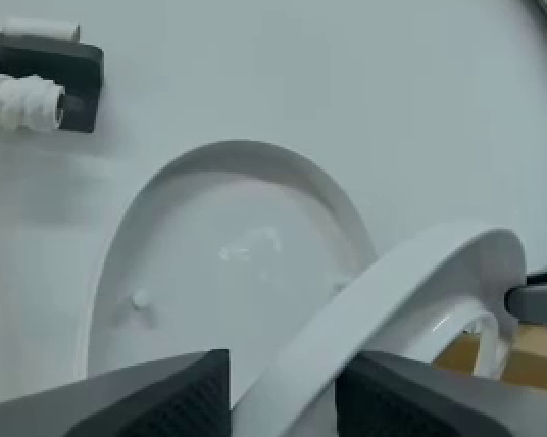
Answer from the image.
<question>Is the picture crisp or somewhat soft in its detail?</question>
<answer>Somewhat soft</answer>
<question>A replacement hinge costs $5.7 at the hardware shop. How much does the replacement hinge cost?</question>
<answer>$5.7</answer>
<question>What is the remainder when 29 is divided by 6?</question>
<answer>5</answer>
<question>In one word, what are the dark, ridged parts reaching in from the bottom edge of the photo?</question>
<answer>Gripper</answer>
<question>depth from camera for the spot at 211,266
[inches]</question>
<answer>12.1 in</answer>
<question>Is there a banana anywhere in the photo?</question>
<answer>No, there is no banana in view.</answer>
